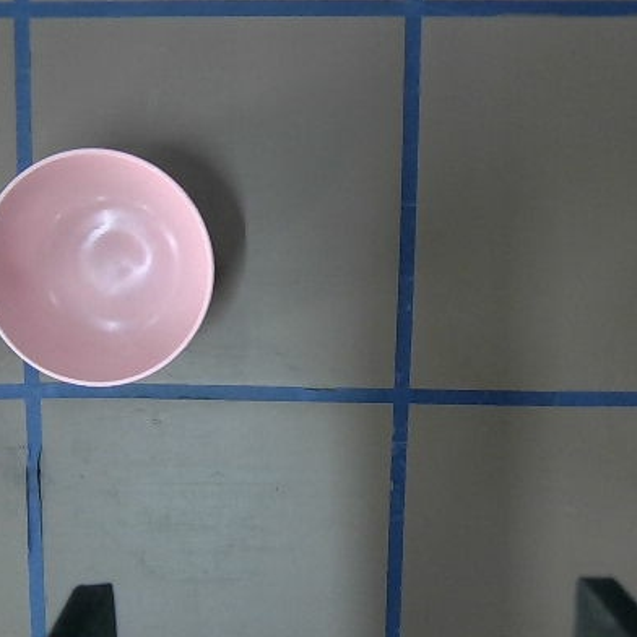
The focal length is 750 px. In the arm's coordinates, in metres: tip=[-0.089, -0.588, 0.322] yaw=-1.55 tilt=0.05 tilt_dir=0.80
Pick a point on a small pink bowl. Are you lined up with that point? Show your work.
Small pink bowl: at (93, 262)
Going straight down, the gripper lands at: (323, 379)
Error right in the picture: about -0.142 m
Error up in the picture: about 0.079 m
Picture right, in the arm's axes = (cos(yaw), sin(yaw)) = (cos(-1.55), sin(-1.55)) = (0.021, -1.000)
Picture up, in the arm's axes = (-sin(yaw), cos(yaw)) = (1.000, 0.021)
Move = error right * picture right + error up * picture up = -0.142 * (0.021, -1.000) + 0.079 * (1.000, 0.021) = (0.076, 0.144) m
Goal = tip + move = (-0.089, -0.588) + (0.076, 0.144) = (-0.013, -0.444) m
Length of the move = sqrt(0.076^2 + 0.144^2) = 0.163 m
Lined up (within 0.02 m)? 0.163 >= 0.02, so no
